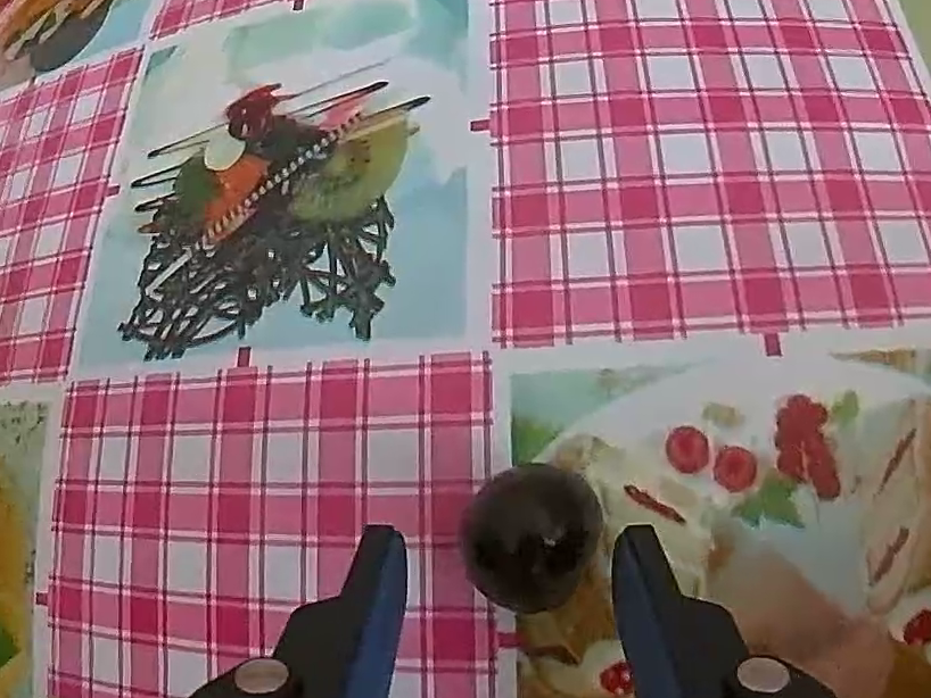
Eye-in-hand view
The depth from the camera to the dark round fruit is 11.6 cm.
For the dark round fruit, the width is 2.4 cm.
